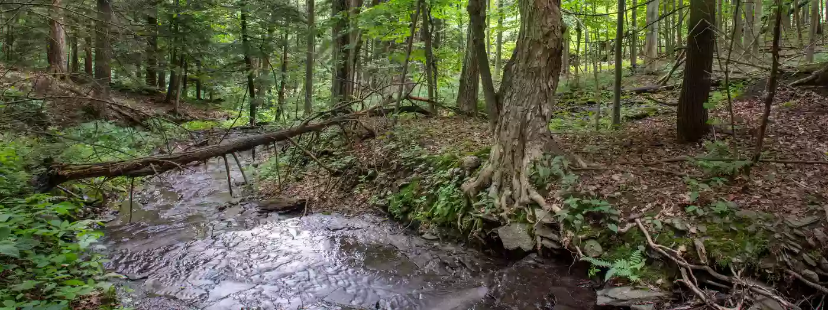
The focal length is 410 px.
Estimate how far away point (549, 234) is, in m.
5.645
